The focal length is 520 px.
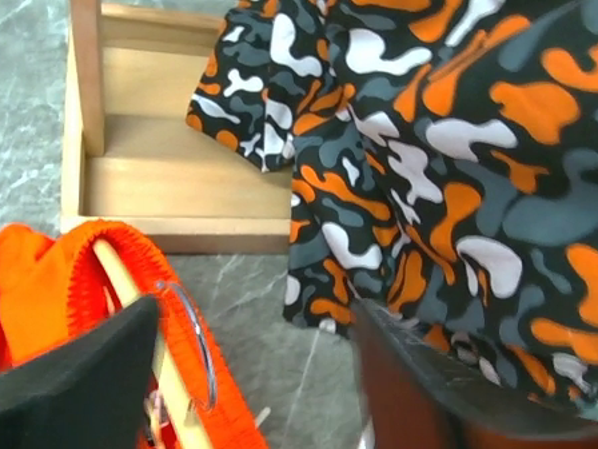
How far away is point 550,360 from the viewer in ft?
0.964

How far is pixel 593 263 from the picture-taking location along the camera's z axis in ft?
0.765

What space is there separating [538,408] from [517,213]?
0.690 feet

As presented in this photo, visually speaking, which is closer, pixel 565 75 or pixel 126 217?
pixel 565 75

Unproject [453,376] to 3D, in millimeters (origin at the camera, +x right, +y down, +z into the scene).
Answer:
(27, 26, 90)

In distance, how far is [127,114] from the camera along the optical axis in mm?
518

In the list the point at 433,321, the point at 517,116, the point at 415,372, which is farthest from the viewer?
the point at 433,321

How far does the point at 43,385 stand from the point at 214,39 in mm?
515

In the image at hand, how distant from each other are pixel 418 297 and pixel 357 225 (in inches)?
3.39

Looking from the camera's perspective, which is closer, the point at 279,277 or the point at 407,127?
the point at 407,127

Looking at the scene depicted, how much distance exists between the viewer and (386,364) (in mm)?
113

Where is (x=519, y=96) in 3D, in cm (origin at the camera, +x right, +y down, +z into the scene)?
(9.5, -5.4, 22.9)

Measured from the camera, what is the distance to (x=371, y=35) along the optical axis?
1.130ft

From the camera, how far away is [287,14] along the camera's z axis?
46.7 cm

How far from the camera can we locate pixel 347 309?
1.569 ft

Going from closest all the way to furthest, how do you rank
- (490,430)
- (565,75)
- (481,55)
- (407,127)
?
1. (490,430)
2. (565,75)
3. (481,55)
4. (407,127)

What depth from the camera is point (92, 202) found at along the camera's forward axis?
475 millimetres

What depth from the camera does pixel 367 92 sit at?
33.5 centimetres

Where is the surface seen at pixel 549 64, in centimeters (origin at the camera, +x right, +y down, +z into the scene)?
(10.0, -6.4, 21.4)

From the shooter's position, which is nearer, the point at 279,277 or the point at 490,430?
the point at 490,430

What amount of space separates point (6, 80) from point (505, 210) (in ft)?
1.537

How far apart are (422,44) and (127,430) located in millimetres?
284

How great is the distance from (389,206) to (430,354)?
34.7 centimetres
